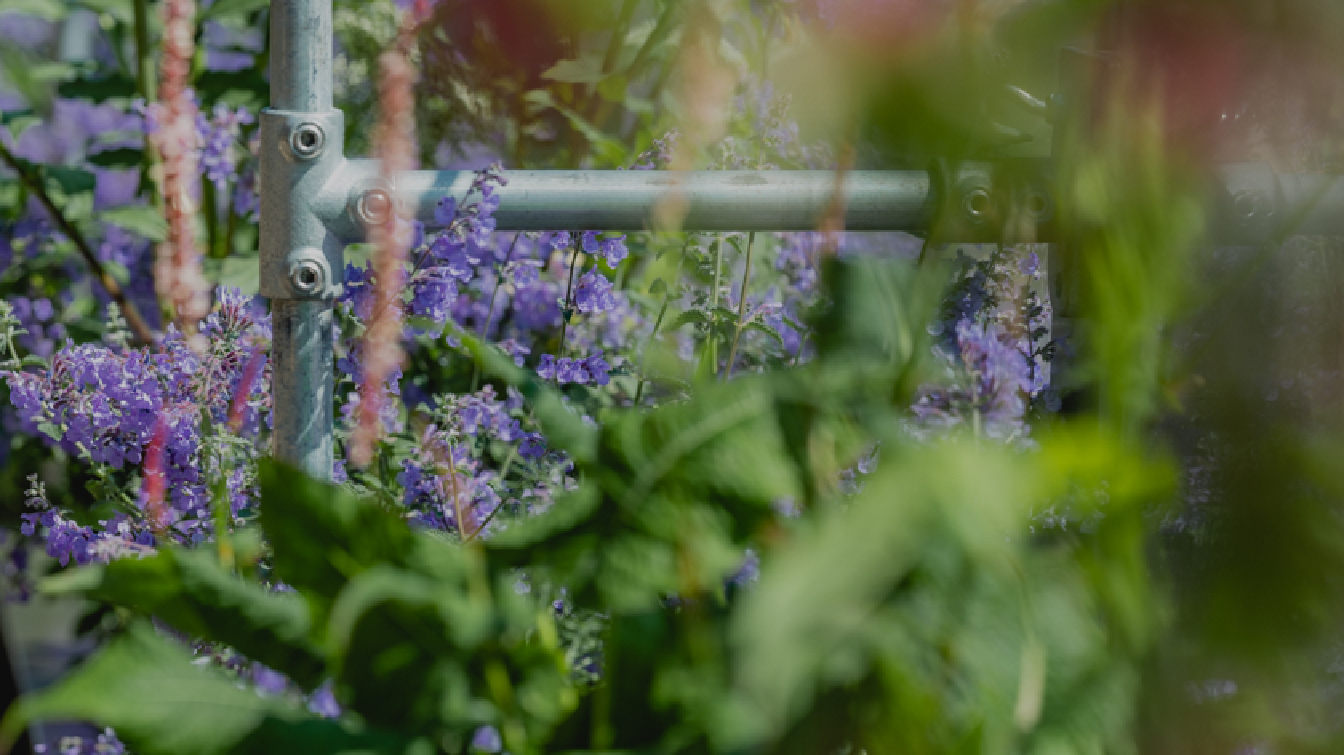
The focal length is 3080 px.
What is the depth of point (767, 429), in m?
1.103
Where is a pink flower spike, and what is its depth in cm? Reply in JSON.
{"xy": [389, 237], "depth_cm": 136.0}
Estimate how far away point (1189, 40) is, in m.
1.110
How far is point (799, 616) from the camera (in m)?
0.962
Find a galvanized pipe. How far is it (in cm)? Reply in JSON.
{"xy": [655, 186], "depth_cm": 137.7}
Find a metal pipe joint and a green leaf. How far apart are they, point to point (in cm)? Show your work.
Metal pipe joint: at (303, 203), depth ≈ 138.8 cm
Green leaf: at (860, 578), depth ≈ 97.4 cm
Gap across the image ≈ 22.5 cm
Depth gap = 138.8 - 97.4 = 41.4 cm
Distance = √(gap across the image² + depth gap²) = √(22.5² + 41.4²) = 47.1 cm
